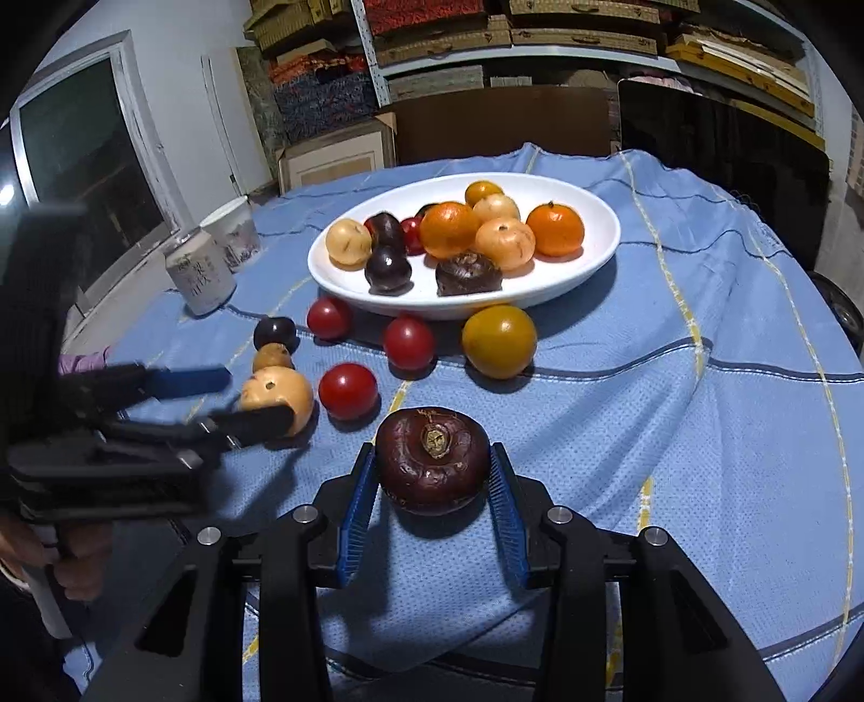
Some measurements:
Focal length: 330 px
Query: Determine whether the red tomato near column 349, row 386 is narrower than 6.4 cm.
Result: yes
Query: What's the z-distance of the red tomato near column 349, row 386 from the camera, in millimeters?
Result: Around 156 mm.
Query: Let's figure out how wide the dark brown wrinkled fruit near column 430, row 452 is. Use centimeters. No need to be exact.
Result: Around 4 cm across.
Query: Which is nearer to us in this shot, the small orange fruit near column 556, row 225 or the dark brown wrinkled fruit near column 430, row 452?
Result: The dark brown wrinkled fruit is in front.
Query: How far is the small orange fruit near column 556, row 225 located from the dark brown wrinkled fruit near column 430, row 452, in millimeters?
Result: Roughly 184 mm.
